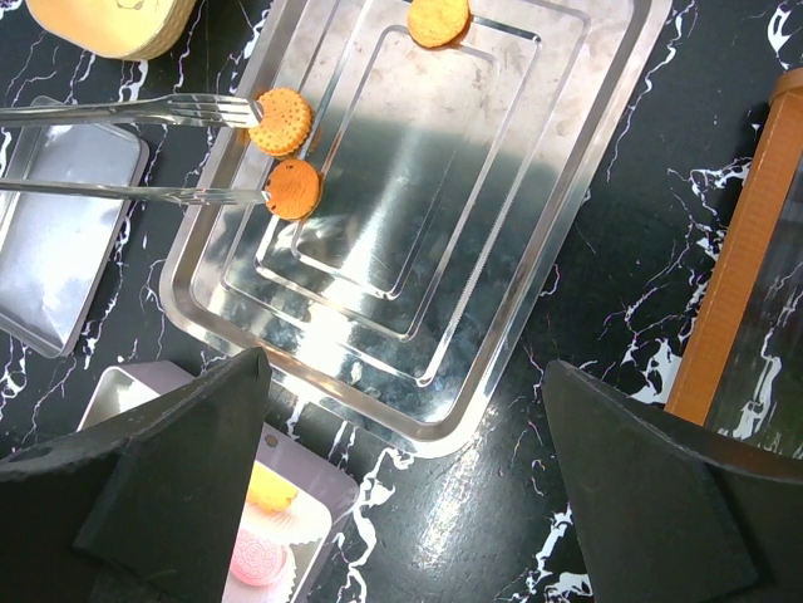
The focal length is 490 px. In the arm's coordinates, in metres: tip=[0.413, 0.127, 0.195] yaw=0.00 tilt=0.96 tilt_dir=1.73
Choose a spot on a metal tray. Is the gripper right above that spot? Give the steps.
Metal tray: at (389, 304)
Going straight down, the gripper lands at: (466, 356)
Offset right in the image ≈ -0.052 m
Offset up in the image ≈ 0.036 m
Image right, in the arm's axes = (cos(yaw), sin(yaw)) = (cos(0.00), sin(0.00)) = (1.000, 0.000)
Image up, in the arm's axes = (-sin(yaw), cos(yaw)) = (0.000, 1.000)
Move = offset right * image right + offset up * image up = -0.052 * (1.000, 0.000) + 0.036 * (0.000, 1.000) = (-0.052, 0.036) m
Goal = tip + move = (0.413, 0.127) + (-0.052, 0.036) = (0.361, 0.163) m
Length of the move = sqrt((-0.052)^2 + 0.036^2) = 0.063 m
Lined up (within 0.02 m)? 0.063 >= 0.02, so no
